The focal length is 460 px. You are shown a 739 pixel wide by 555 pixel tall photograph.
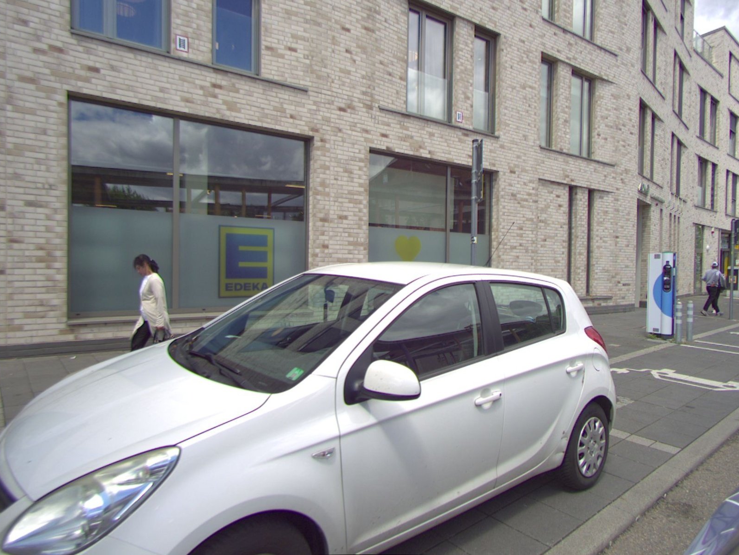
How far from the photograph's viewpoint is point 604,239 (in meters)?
14.4

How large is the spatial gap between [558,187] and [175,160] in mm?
10154

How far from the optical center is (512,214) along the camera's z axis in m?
11.9

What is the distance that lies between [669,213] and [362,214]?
15.6 metres

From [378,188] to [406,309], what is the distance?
7.28 meters

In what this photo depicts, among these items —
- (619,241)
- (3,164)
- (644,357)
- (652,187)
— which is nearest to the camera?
(3,164)

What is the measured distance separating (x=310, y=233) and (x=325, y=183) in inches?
38.4

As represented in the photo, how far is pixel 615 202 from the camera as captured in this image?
14.5 metres

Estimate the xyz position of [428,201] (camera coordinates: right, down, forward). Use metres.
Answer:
(1.41, -1.75, 10.99)

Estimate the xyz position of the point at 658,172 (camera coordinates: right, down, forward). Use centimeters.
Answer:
(1118, -390, 1766)

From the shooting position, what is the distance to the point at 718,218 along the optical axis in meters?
25.0

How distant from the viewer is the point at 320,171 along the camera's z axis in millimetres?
8847

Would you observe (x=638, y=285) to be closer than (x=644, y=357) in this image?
No

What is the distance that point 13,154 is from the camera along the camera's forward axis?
628 centimetres

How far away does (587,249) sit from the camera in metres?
13.8

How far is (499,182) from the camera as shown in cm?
1166

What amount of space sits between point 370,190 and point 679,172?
17.3 metres

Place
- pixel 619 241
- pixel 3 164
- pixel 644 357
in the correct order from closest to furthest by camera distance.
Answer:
1. pixel 3 164
2. pixel 644 357
3. pixel 619 241

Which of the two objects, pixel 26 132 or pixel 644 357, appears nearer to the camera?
pixel 26 132

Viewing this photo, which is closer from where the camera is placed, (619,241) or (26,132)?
(26,132)

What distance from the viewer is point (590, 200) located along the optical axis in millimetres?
14246

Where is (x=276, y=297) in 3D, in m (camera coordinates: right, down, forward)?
(-0.60, 0.12, 2.95)

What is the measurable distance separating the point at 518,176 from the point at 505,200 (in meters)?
0.83
